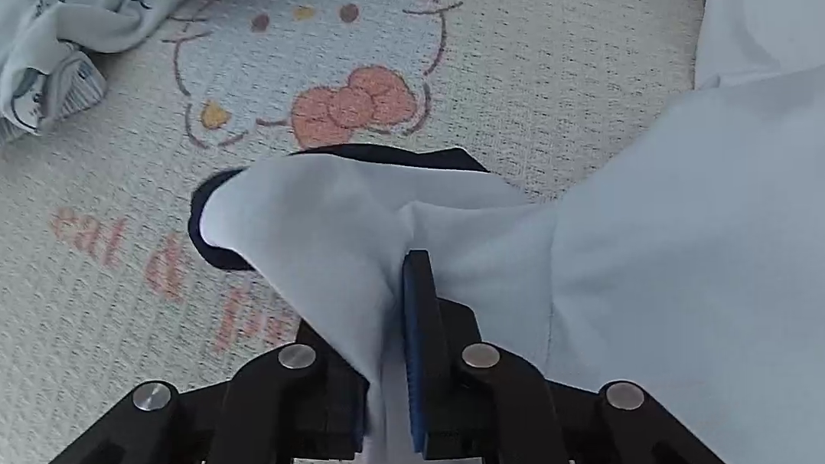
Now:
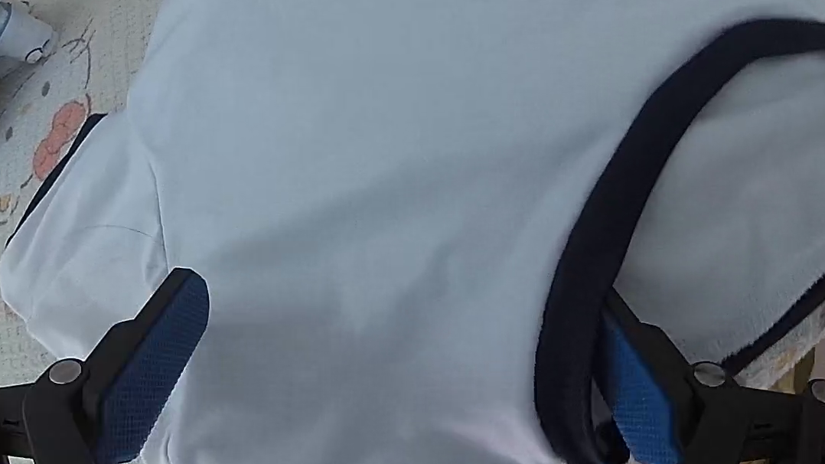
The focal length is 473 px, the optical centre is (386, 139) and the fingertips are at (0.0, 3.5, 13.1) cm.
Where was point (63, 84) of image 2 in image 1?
[385, 34]
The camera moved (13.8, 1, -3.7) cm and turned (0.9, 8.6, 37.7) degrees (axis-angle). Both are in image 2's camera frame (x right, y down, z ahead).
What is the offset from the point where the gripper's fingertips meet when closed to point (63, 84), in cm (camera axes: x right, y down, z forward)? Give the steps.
Same point in image 1: (385, 34)
Lens distortion: too large to triangulate
Depth ≈ 23.3 cm
Right of the camera ≈ -19.3 cm
Down from the camera ≈ -3.3 cm
From the fingertips = (right, down, depth) - fingertips = (-19.3, -3.3, 23.3) - (0.0, 3.5, 13.1) = (-19.3, -6.8, 10.2) cm
Is that point where the fingertips would close? no
